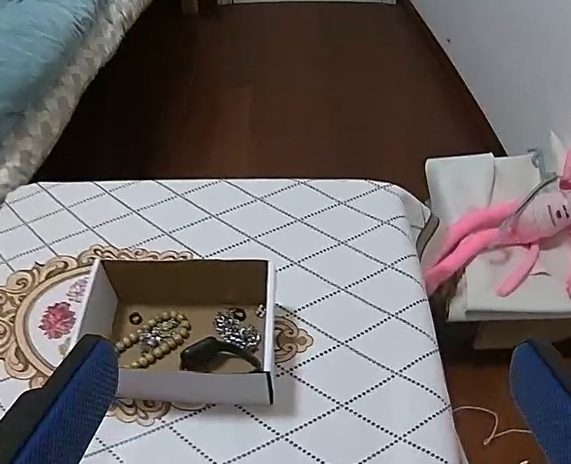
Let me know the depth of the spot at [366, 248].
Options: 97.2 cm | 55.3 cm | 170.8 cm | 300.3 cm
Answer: 55.3 cm
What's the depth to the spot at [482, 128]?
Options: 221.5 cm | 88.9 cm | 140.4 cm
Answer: 140.4 cm
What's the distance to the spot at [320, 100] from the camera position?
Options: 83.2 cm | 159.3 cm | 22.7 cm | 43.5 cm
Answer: 159.3 cm
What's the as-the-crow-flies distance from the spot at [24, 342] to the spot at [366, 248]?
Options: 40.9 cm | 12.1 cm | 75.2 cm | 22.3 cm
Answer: 40.9 cm
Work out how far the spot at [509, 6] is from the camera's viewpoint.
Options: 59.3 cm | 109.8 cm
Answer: 109.8 cm
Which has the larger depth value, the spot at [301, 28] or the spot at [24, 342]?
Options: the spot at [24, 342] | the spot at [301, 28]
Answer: the spot at [301, 28]
